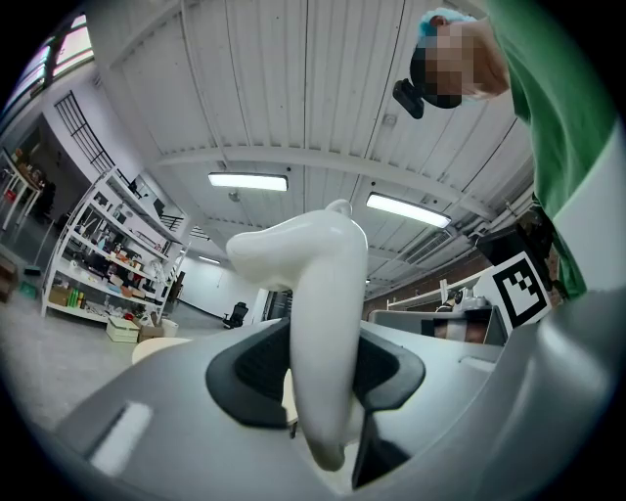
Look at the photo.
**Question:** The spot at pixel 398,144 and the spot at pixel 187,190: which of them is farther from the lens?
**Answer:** The spot at pixel 187,190

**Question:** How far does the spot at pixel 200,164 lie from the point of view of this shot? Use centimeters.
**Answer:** 190 cm

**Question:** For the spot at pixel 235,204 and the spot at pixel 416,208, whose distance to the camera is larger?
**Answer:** The spot at pixel 235,204

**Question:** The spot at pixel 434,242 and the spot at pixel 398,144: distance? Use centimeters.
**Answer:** 189 cm

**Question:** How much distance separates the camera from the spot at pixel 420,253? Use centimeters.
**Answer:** 260 cm

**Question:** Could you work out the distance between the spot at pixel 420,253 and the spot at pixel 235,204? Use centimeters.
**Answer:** 386 cm

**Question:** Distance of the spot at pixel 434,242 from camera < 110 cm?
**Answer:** No

